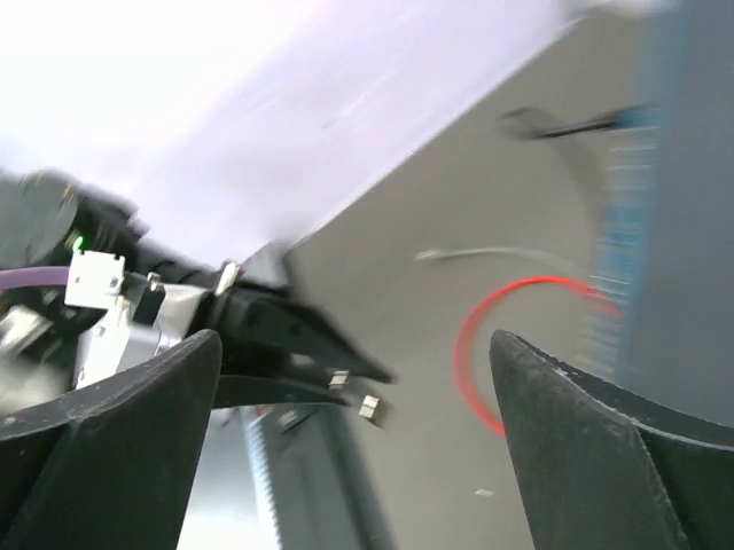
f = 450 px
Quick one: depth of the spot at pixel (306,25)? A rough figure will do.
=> That's 70 cm.
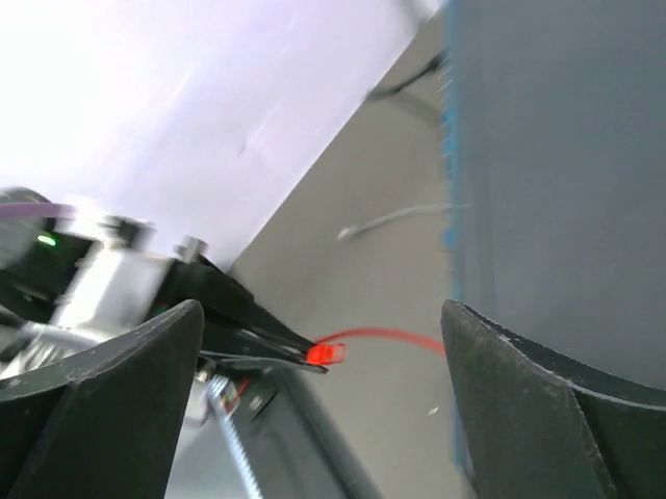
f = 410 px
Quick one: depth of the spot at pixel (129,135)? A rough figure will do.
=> That's 75 cm.
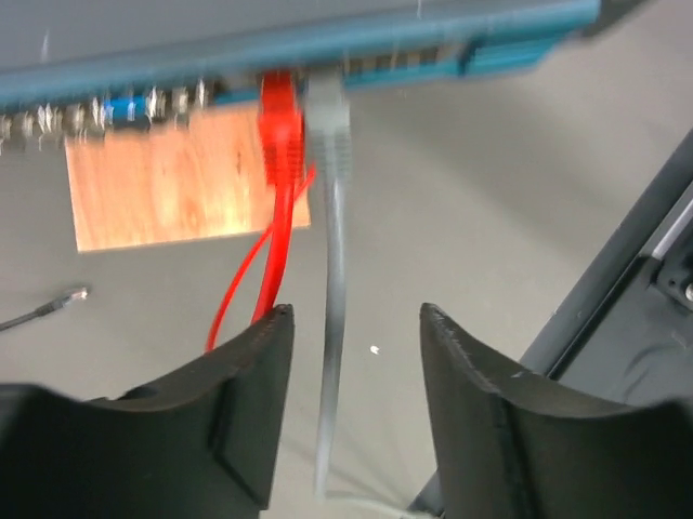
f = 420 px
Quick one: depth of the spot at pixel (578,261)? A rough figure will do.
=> That's 40 cm.
